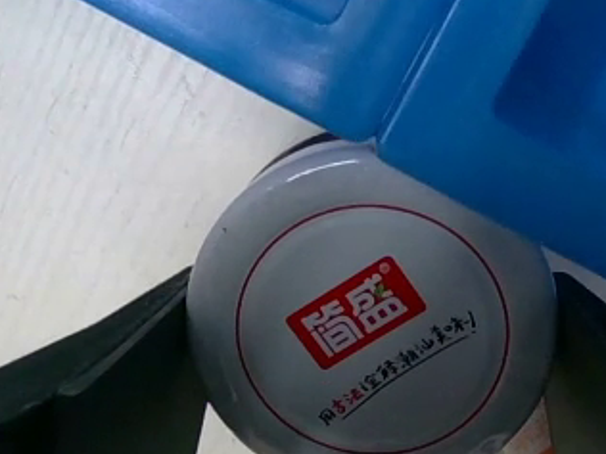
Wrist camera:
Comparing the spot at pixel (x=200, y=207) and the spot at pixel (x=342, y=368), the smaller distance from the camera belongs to the spot at pixel (x=342, y=368).
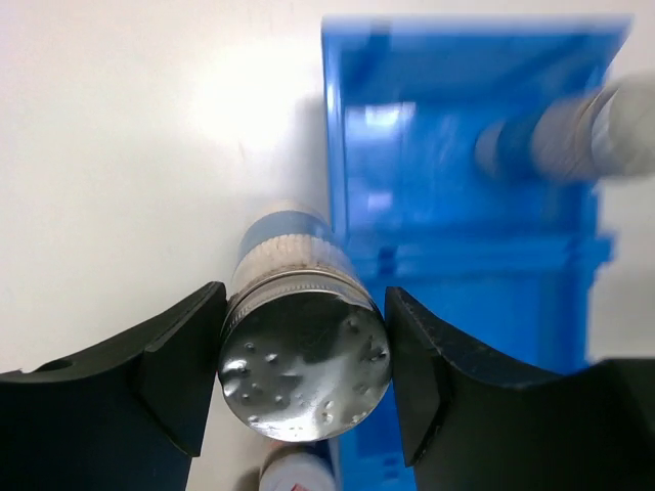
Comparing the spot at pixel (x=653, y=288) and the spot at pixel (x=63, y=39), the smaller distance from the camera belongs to the spot at pixel (x=63, y=39).
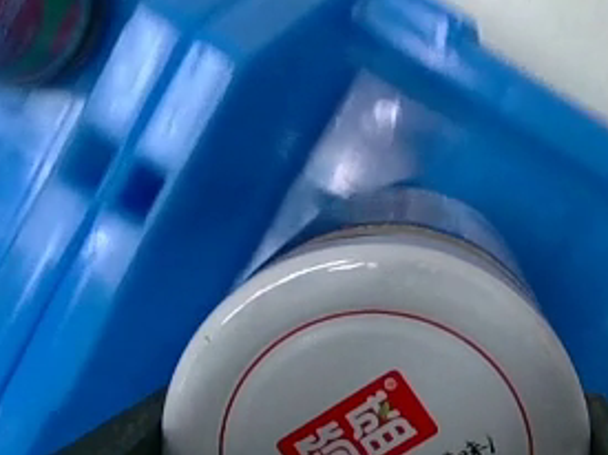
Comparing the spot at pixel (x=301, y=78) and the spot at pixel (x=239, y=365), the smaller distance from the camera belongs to the spot at pixel (x=239, y=365).
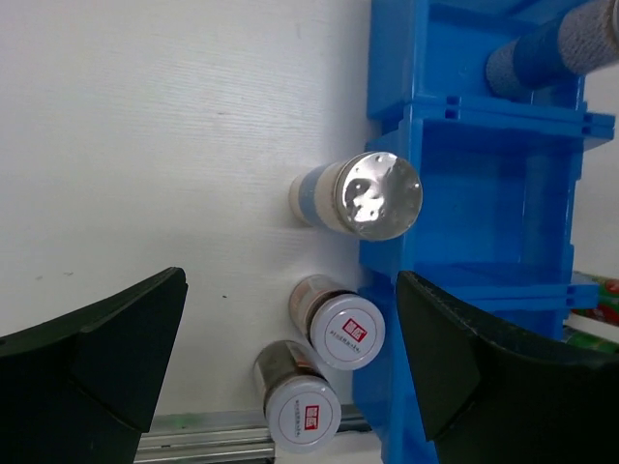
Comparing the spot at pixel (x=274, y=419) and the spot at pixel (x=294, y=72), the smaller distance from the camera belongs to the spot at pixel (x=274, y=419).
